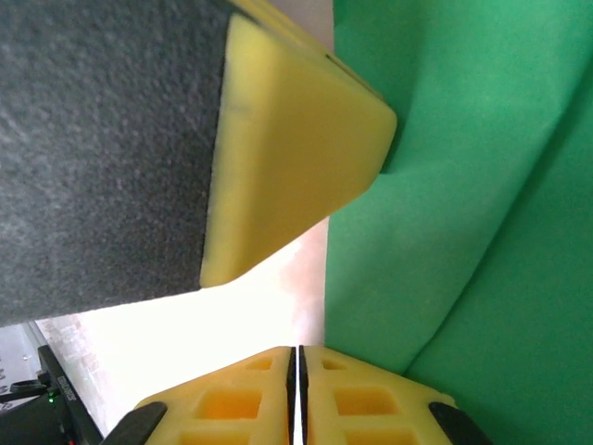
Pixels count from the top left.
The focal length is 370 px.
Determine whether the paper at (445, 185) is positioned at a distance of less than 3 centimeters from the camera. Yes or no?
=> No
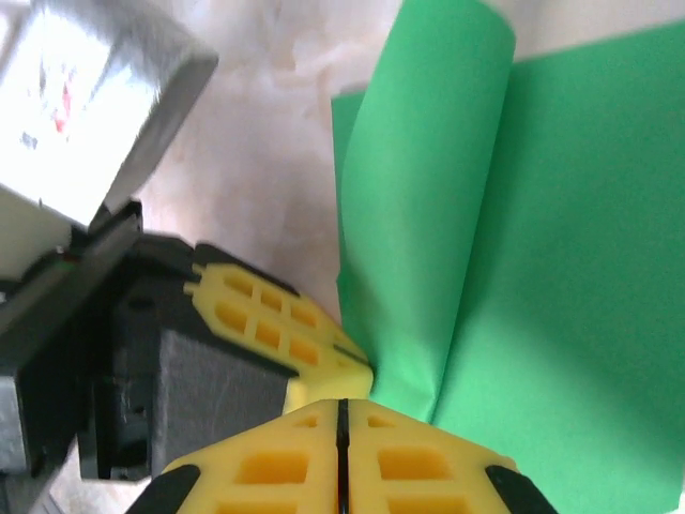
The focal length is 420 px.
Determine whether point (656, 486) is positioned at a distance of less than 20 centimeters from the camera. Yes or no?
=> Yes
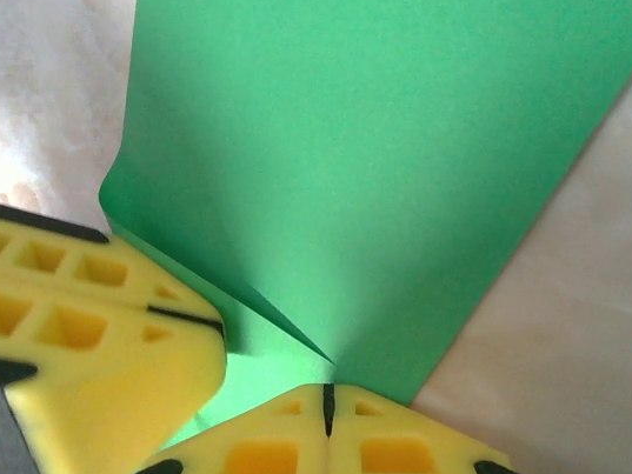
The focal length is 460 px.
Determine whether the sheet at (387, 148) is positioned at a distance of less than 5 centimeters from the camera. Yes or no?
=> No
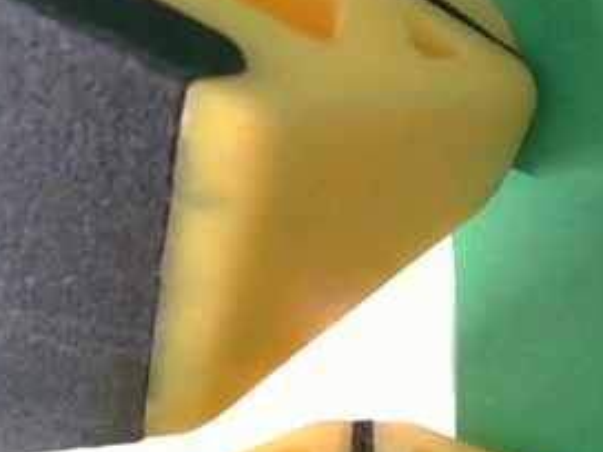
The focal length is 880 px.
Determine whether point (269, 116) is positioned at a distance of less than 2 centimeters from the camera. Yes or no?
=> No
